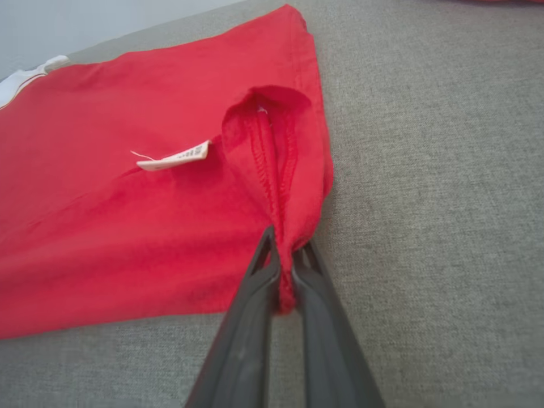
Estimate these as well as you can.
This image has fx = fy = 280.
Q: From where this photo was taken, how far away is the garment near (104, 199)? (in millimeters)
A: ~163 mm.
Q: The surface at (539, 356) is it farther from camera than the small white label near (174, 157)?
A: No.
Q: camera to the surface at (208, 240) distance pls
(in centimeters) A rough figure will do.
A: ~13 cm.
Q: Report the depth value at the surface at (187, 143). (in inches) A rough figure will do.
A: ~7 in.
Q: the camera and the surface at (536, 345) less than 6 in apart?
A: Yes.
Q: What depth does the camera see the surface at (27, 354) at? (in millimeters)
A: ~142 mm.
